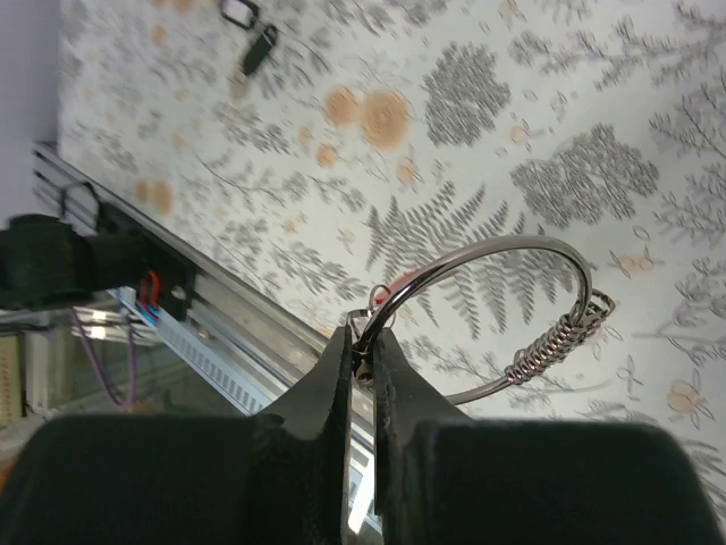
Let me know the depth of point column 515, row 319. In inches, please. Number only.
11.1
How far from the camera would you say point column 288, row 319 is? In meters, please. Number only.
0.399
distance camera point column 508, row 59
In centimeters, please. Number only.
26.0
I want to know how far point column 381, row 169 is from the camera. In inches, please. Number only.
12.6
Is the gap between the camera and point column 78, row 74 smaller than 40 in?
yes
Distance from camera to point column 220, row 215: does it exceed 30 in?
no
